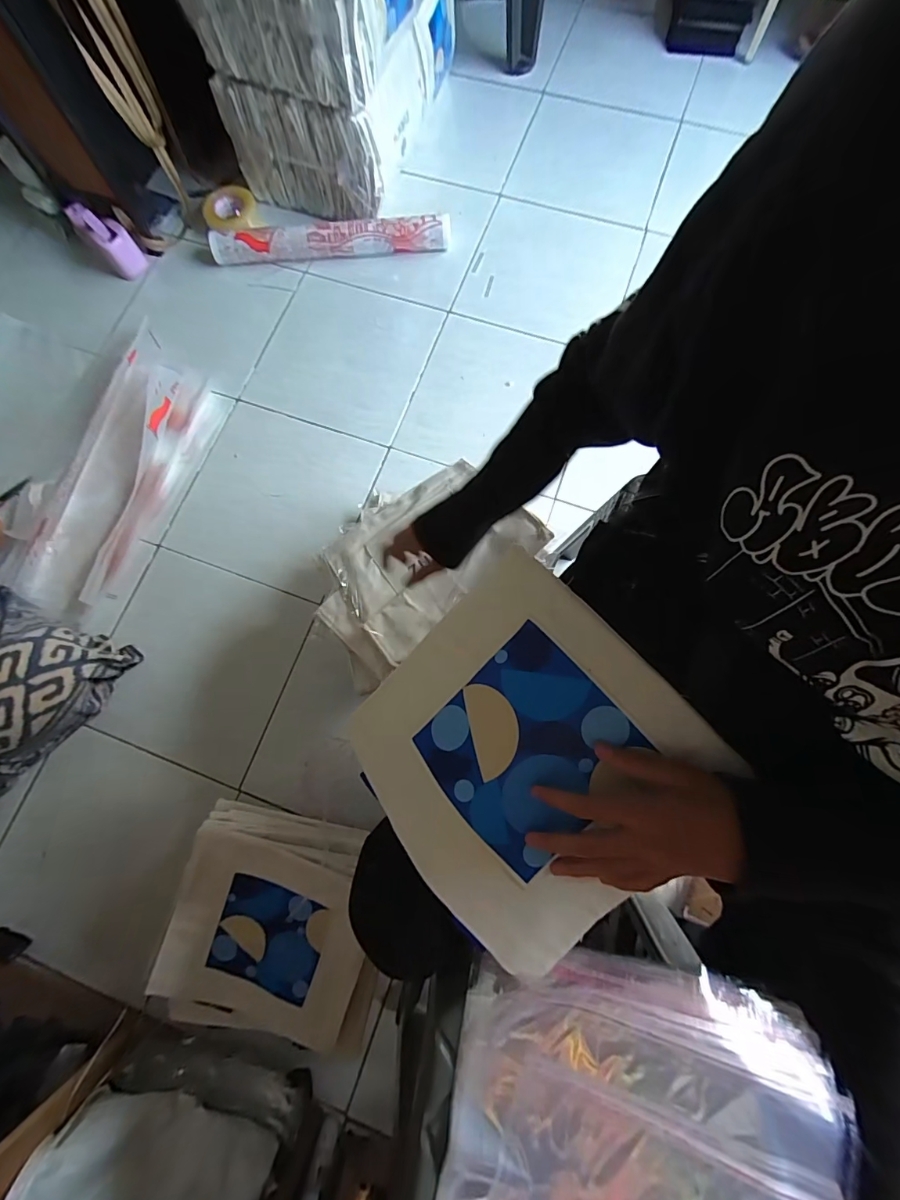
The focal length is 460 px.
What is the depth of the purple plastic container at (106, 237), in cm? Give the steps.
Edge pixels: (71, 203), (142, 275)
Actual size ≈ 26.3 cm
Size in pixels = √((142 - 71)² + (275 - 203)²) = 101 px
Depth = focal length × actual size / size in pixels = 460 × 26.3 / 101 = 119.8 cm
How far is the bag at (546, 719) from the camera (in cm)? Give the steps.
Edge pixels: (400, 663), (631, 894)
Actual size ≈ 28.1 cm
Size in pixels = √((631 - 400)² + (894 - 663)²) = 327 px
Depth = focal length × actual size / size in pixels = 460 × 28.1 / 327 = 39.5 cm
